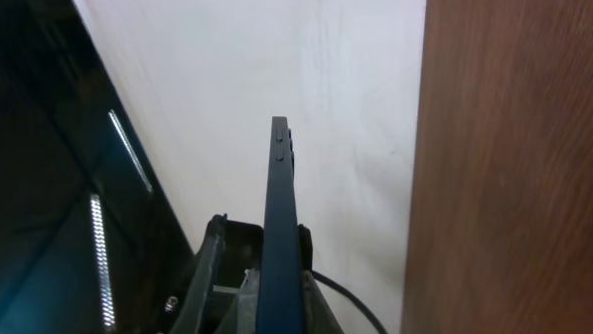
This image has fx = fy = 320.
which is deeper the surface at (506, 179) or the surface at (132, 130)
the surface at (132, 130)
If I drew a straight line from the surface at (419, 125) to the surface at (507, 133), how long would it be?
169 mm
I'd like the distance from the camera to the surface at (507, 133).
305 mm
